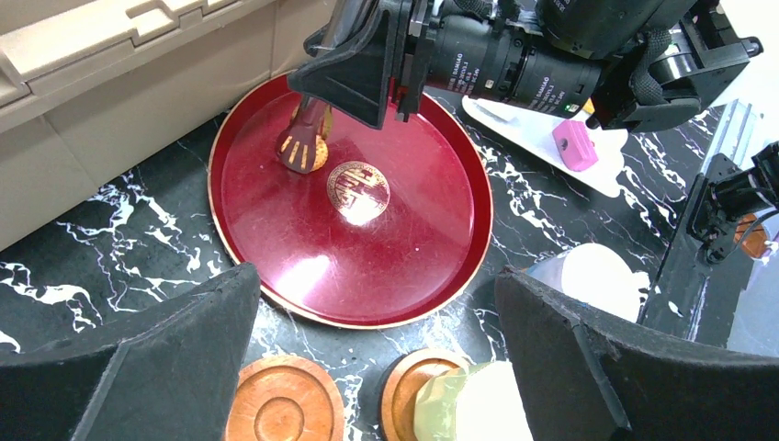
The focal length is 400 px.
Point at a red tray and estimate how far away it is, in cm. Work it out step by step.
Location: (368, 261)
Edges: (209, 187), (491, 226)
Span in the image = sqrt((491 - 209)**2 + (226 - 187)**2) = 285 px
Physical span ~ 29.7 cm
Distance from the camera = focal length * physical span / span in the image = 400 * 29.7 / 285 = 41.7 cm
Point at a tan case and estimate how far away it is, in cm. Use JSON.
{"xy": [122, 69], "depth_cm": 23.9}
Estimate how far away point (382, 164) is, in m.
0.456
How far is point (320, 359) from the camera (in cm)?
36.3
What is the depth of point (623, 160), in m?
0.554
